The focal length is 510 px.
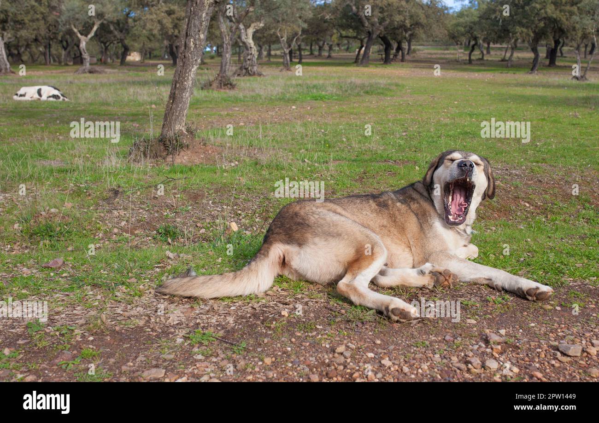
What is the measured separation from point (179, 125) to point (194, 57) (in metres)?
1.52

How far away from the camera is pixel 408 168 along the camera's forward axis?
34.6 ft

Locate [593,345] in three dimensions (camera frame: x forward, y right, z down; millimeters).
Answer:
(4344, 2523, 1154)

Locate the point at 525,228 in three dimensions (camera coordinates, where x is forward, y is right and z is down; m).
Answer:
(7.70, 3.43, 0.26)

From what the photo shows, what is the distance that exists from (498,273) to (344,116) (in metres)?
13.2

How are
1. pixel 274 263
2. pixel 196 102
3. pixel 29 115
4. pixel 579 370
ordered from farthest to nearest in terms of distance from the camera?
pixel 196 102
pixel 29 115
pixel 274 263
pixel 579 370

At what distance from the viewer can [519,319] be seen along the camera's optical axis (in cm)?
482

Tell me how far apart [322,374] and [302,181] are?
6025 millimetres

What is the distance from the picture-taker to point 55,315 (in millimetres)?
4793

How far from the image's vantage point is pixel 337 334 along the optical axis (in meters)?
4.49

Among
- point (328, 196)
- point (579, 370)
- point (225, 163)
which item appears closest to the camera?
point (579, 370)

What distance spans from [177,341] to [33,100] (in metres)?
21.9

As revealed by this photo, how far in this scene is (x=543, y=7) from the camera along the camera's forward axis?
47688 millimetres

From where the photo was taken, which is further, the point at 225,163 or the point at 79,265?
the point at 225,163

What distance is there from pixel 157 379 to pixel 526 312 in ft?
11.4

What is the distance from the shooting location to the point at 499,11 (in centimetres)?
5228

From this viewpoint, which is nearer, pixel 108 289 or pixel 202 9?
pixel 108 289

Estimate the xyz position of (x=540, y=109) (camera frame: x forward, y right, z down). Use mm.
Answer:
(20000, 9507, -4021)

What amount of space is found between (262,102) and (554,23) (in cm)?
3882

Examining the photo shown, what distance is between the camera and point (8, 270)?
5.89m

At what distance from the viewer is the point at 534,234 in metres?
7.30

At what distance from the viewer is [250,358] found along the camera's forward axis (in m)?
4.08

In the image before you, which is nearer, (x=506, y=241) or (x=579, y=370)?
(x=579, y=370)
